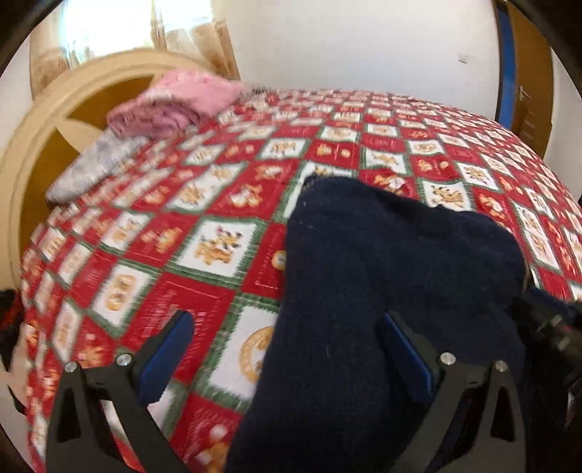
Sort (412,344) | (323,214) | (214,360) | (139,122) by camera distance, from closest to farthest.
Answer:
(412,344), (214,360), (323,214), (139,122)

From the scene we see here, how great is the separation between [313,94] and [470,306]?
1.019 metres

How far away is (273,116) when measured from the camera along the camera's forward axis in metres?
0.557

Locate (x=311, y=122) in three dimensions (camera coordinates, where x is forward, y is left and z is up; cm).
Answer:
(48.0, -6.4, 30.3)

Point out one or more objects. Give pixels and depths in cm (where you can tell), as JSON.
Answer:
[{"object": "folded pink cloth", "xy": [175, 106], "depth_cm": 61.9}, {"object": "wooden door", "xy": [527, 73]}, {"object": "navy knitted sweater", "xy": [382, 255], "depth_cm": 15.5}, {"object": "round wooden headboard", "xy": [36, 153]}, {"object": "grey cloth", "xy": [91, 164]}, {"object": "red patterned bedspread", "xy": [204, 291], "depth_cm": 18.2}]

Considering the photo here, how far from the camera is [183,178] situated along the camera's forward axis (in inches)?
13.81

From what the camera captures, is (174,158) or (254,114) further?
(254,114)

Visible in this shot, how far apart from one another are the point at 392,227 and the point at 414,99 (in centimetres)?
108.6

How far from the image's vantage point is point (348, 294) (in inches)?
5.20

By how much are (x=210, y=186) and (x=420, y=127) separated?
534 mm

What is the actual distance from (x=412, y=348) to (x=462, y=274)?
106mm

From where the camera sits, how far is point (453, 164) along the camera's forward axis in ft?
0.971

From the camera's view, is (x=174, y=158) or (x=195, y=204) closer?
(x=195, y=204)

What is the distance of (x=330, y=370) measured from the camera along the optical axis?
0.335 ft

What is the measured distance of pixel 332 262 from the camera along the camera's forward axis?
5.70 inches

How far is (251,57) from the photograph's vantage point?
1318mm

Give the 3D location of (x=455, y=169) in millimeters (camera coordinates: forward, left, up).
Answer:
(285, -296, 136)

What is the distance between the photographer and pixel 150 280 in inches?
7.81
